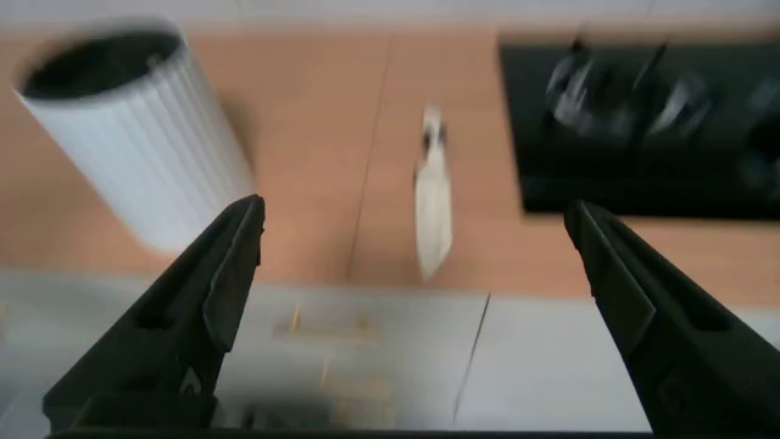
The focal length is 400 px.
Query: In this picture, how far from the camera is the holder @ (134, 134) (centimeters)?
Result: Around 33.0cm
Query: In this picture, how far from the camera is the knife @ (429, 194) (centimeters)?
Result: Around 47.6cm
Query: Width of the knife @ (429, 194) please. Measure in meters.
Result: Around 0.044m
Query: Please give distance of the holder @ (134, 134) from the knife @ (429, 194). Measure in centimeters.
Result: Around 30.3cm
